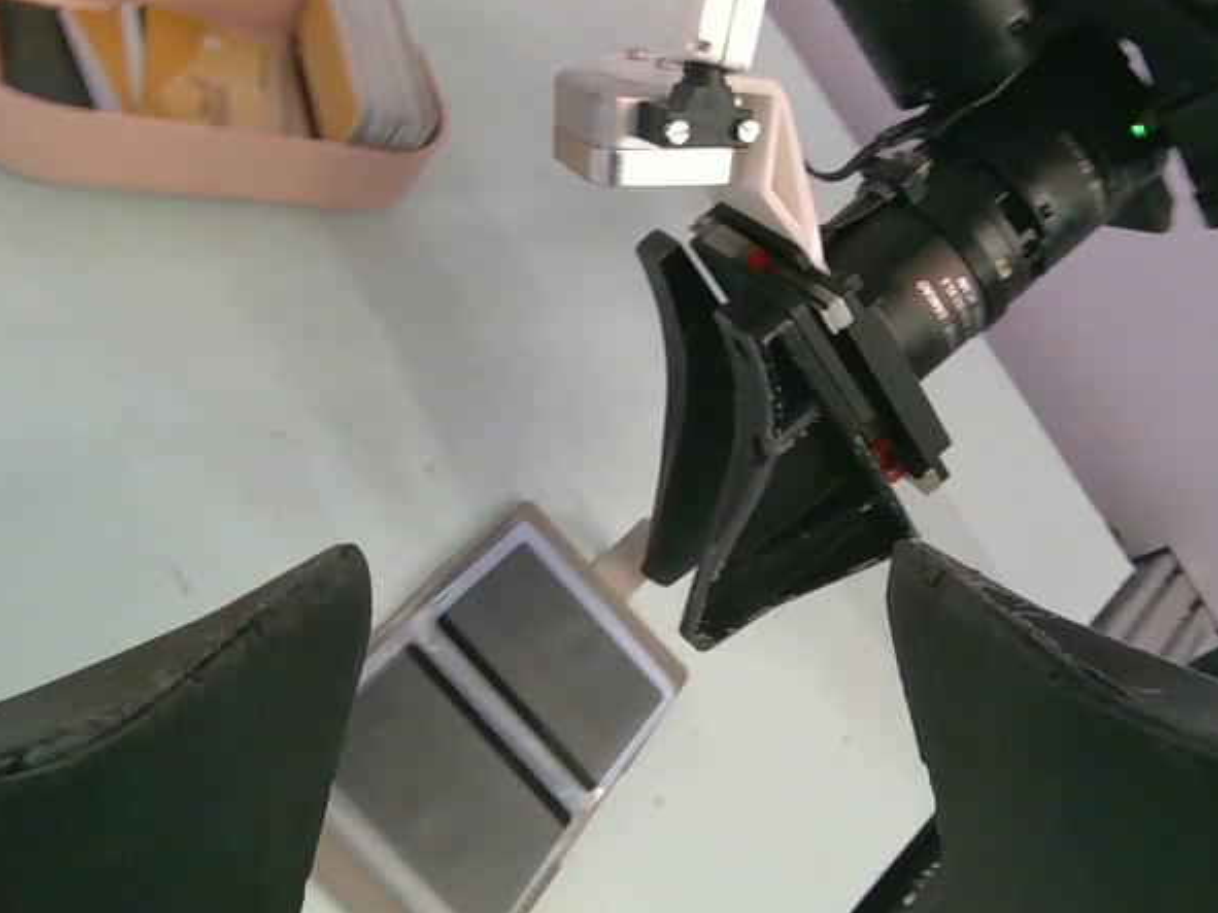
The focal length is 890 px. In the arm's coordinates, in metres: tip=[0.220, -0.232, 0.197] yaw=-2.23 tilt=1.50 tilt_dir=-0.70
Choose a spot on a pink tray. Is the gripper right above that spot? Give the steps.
Pink tray: pixel (64, 145)
Going straight down, the gripper lands at: (299, 800)
Gap right in the image: about -0.133 m
Gap up in the image: about 0.193 m
Image right, in the arm's axes = (cos(yaw), sin(yaw)) = (cos(-2.23), sin(-2.23)) = (-0.612, -0.790)
Image up, in the arm's axes = (-sin(yaw), cos(yaw)) = (0.790, -0.612)
Move = gap right * image right + gap up * image up = -0.133 * (-0.612, -0.790) + 0.193 * (0.790, -0.612) = (0.234, -0.013) m
New position = tip + move = (0.220, -0.232) + (0.234, -0.013) = (0.454, -0.245) m
Distance to move = sqrt(0.234^2 + (-0.013)^2) = 0.234 m
Lined up (within 0.02 m)? 0.234 >= 0.02, so no
